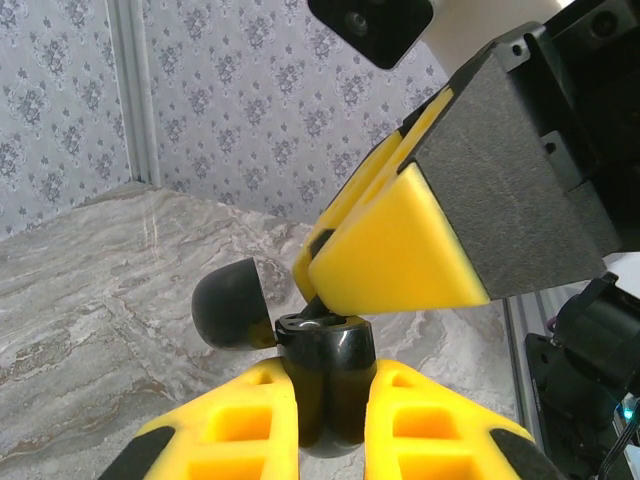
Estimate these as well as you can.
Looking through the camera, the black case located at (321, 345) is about 3.0 in away.
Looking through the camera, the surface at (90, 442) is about 12.9 in away.
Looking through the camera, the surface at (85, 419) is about 13.5 in away.
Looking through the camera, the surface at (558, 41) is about 2.9 in away.
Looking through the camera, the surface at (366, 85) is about 24.4 in away.
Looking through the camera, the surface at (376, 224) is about 3.0 in away.
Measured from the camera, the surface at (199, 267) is 21.7 in away.
